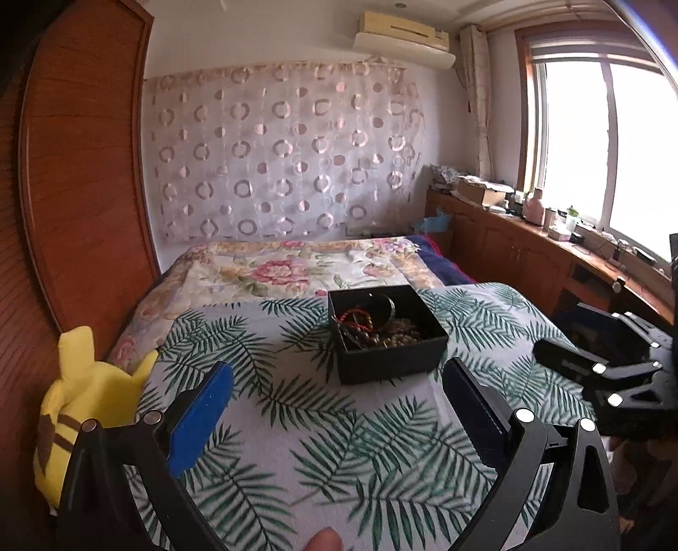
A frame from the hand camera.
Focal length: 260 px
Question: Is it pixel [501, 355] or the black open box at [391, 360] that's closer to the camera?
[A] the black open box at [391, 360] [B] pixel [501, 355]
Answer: A

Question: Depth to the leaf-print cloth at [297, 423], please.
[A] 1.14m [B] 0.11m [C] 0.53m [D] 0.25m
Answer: D

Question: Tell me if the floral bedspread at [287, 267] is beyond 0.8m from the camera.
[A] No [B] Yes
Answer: B

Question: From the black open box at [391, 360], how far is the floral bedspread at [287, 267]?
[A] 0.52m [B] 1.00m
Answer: B

